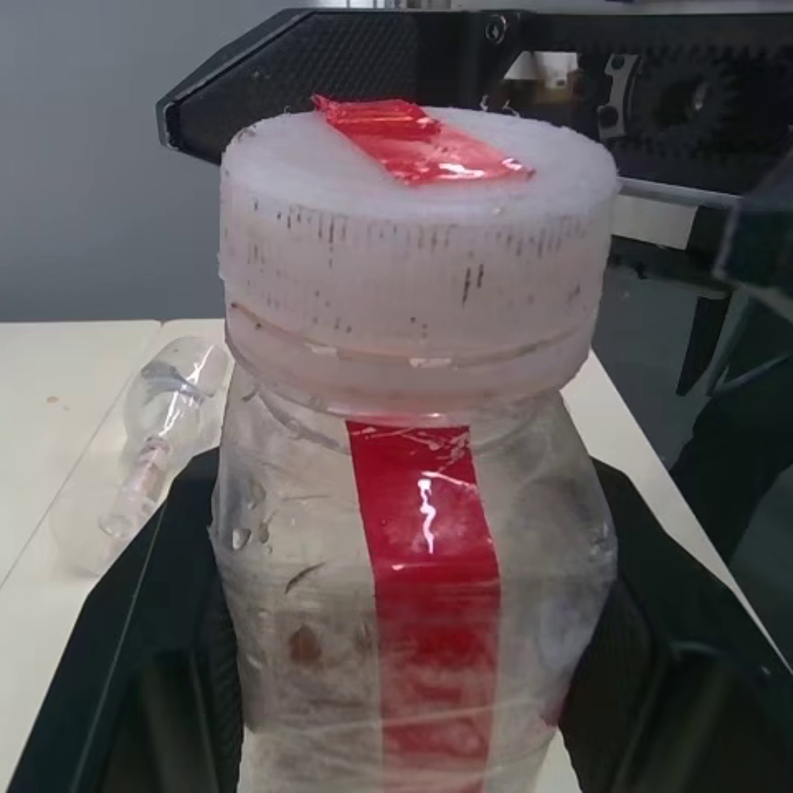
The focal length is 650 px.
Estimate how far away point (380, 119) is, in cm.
6.9
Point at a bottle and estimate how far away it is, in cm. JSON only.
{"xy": [415, 541], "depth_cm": 5.9}
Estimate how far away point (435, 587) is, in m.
0.058
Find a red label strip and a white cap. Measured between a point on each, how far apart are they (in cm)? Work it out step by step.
Red label strip: at (436, 574), depth ≈ 5.8 cm
White cap: at (382, 296), depth ≈ 5.5 cm
Difference across the image ≈ 2.5 cm
Depth difference = 5.8 − 5.5 = 0.3 cm
Total distance = √(difference across the image² + depth difference²) = √(2.5² + 0.3²) = 2.5 cm
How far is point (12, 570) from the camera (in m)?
0.357
